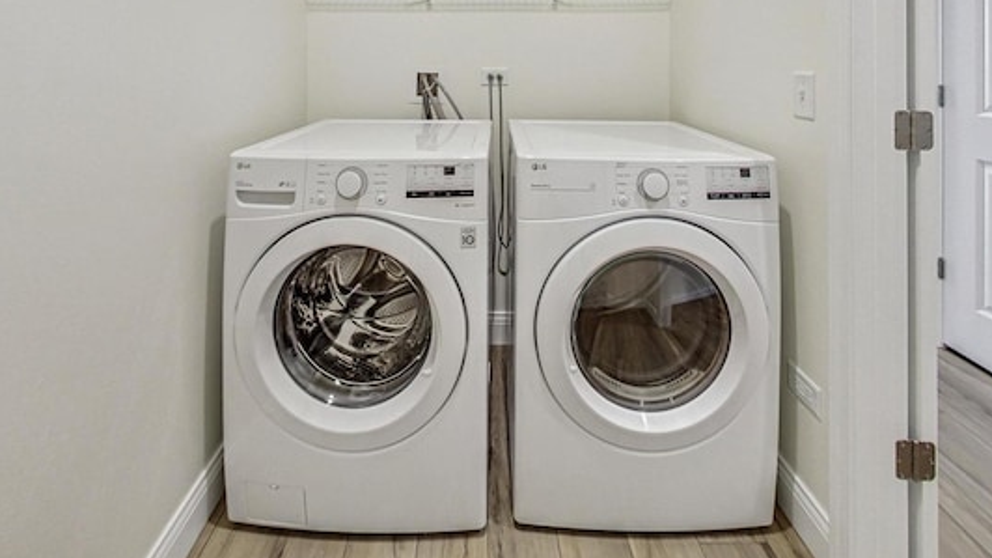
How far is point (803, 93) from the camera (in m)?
1.623
